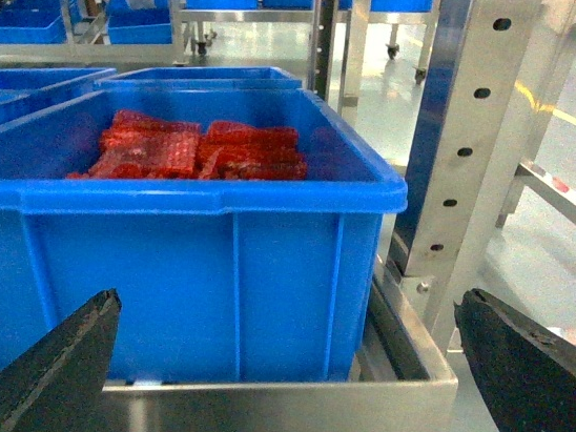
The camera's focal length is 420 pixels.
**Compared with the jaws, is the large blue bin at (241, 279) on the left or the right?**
Left

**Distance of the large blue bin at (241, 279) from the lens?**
11.2 inches

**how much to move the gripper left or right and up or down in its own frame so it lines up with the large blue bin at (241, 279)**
Left 0.6 inches and down 4.5 inches

